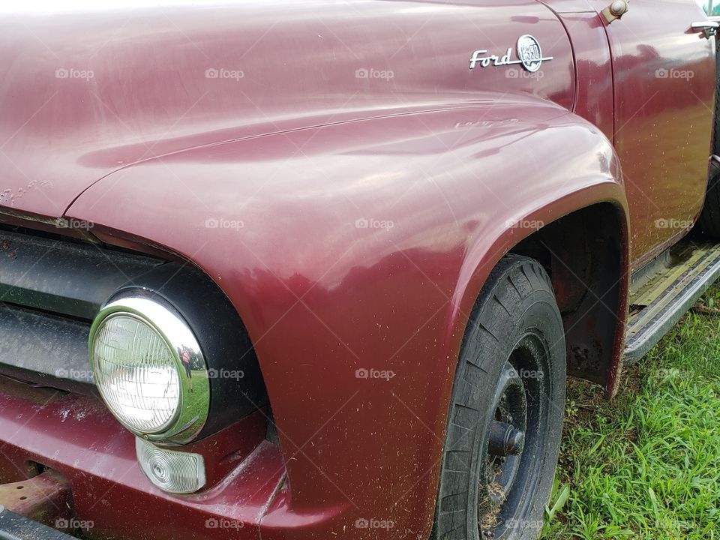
Input: Could you estimate how far the chrome headlight bezel is from the camera?
Output: 156 centimetres
Input: Depth-wise, which is further back, the wheel arch or the headlight glass lens?
Output: the wheel arch
Input: How far off is the f-350 badge at <523, 55> from whoever took this picture?
Output: 232 centimetres
Input: how much further back is point <190, 91> compared to the headlight housing at <151, 369>
Output: 32 centimetres
Input: From this vantage point, how far off is point <441, 37>?
Output: 218 centimetres
